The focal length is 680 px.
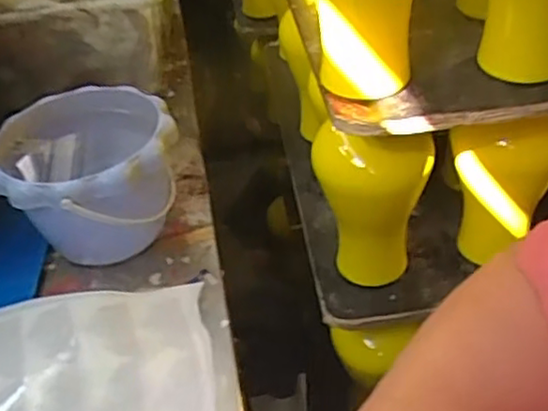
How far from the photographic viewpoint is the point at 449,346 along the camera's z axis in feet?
1.09

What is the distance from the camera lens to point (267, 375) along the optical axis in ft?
3.87

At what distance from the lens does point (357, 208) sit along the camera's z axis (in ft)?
1.97

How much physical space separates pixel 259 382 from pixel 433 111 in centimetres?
79.9

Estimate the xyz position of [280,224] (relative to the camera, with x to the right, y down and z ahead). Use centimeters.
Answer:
(1.2, 3.6, 128.0)

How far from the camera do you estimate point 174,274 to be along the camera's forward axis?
616 mm

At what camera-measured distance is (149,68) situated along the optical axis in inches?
33.46

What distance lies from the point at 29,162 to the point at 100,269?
0.380ft

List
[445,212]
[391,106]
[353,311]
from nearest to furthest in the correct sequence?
[391,106], [353,311], [445,212]

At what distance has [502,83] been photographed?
1.691 feet

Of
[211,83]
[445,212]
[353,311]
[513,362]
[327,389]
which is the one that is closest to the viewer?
[513,362]

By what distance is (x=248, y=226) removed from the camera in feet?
4.00

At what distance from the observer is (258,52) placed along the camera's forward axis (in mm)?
1275

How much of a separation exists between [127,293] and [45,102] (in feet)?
0.66

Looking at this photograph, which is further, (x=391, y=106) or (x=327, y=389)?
(x=327, y=389)

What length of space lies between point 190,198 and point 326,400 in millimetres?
652

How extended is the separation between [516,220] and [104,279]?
38.8 centimetres

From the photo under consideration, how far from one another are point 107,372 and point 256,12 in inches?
36.86

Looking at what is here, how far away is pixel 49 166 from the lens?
643 millimetres

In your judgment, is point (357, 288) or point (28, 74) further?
point (28, 74)

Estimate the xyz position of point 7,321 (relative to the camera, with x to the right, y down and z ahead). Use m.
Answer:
(-0.221, 0.096, 0.575)

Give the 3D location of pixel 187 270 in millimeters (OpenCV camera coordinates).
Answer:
(-78, 59, 619)

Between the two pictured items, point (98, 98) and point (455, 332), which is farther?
point (98, 98)
